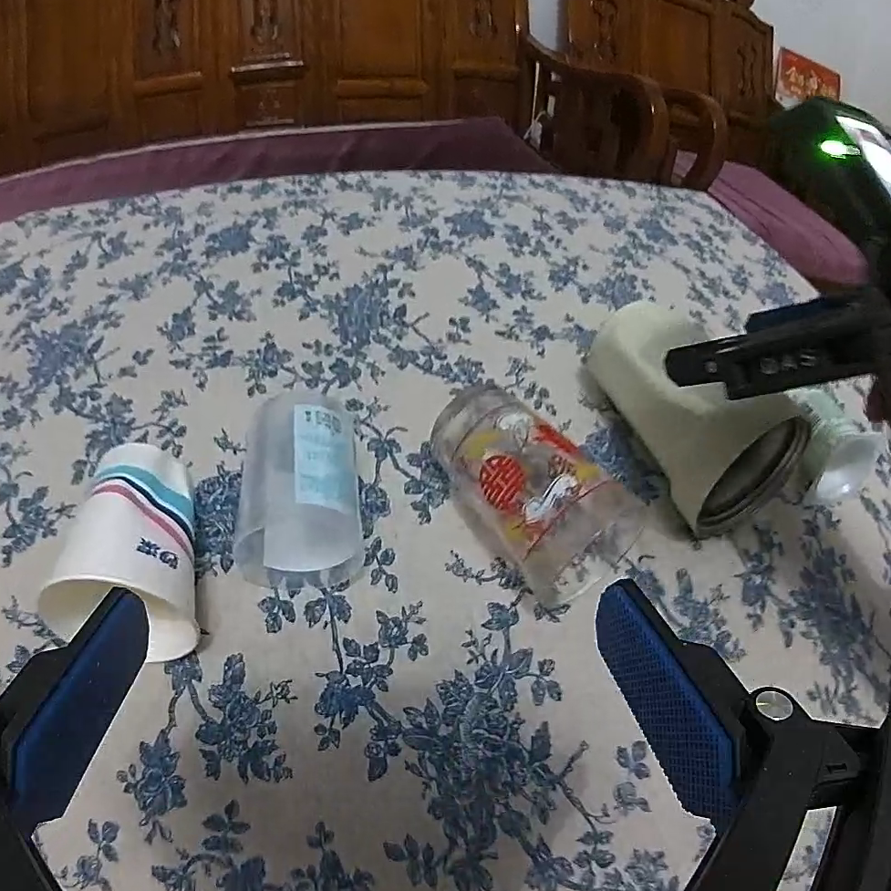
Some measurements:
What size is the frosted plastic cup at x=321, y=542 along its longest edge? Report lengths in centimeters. 9.4 cm
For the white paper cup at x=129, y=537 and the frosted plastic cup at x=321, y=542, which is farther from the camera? The frosted plastic cup
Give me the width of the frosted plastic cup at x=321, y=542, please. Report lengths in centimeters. 5.2 cm
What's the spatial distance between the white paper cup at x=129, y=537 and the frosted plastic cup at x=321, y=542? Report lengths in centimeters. 9.0 cm
